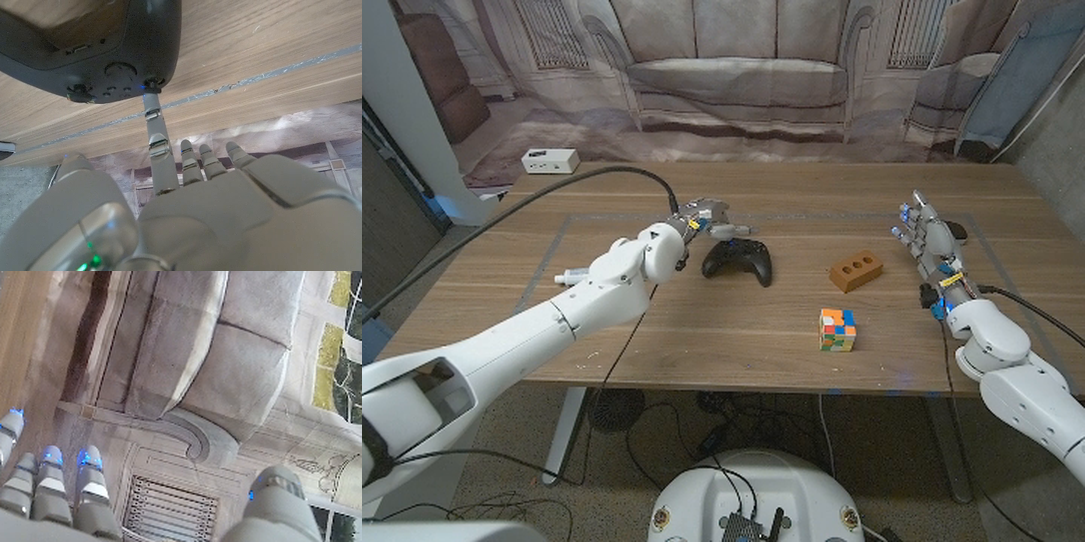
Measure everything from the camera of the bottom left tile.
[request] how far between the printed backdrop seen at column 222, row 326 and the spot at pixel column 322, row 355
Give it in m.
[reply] 0.203 m.
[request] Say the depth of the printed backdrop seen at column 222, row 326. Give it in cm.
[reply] 60.9 cm.
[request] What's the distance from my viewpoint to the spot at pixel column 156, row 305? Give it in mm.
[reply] 590 mm.
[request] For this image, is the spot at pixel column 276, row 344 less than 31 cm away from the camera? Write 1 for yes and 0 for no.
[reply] 0
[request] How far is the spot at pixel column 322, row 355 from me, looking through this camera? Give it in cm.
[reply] 69.2 cm.
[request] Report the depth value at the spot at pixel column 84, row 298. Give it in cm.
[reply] 58.1 cm.
